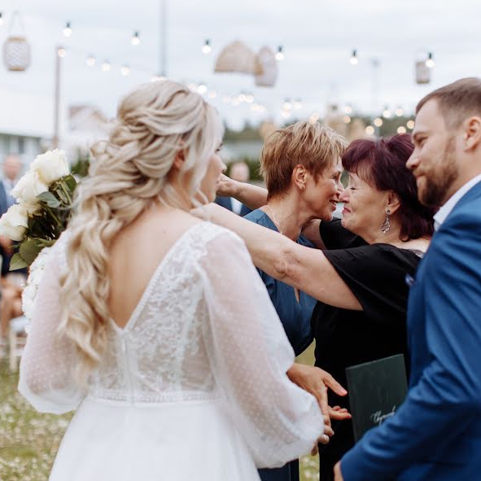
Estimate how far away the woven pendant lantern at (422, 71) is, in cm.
1289.1
